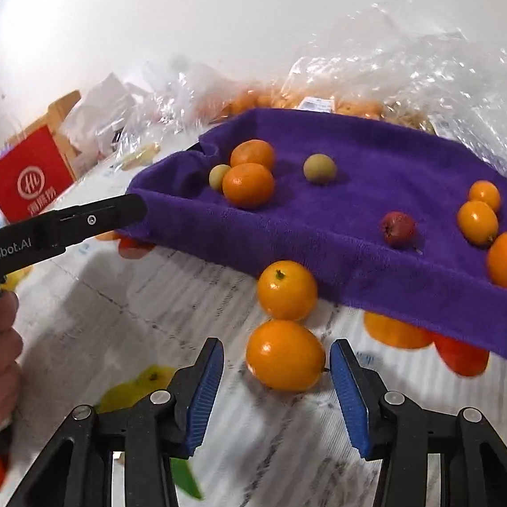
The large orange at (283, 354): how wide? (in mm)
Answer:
approx. 35 mm
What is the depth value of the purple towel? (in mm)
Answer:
approx. 107 mm
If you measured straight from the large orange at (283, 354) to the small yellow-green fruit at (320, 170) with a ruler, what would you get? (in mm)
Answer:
approx. 161 mm
